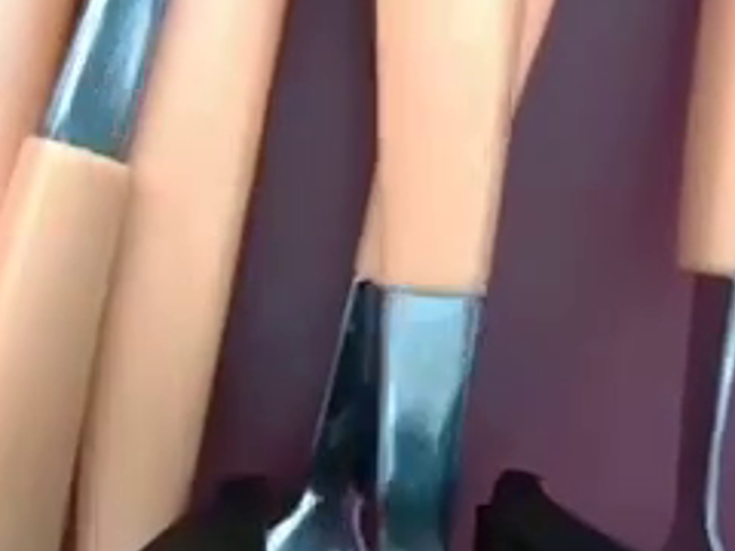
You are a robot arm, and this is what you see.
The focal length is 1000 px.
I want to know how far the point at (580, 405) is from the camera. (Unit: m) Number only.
0.126
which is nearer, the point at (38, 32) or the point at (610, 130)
point at (38, 32)
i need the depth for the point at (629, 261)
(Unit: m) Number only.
0.126
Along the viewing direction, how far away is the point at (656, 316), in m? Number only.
0.127
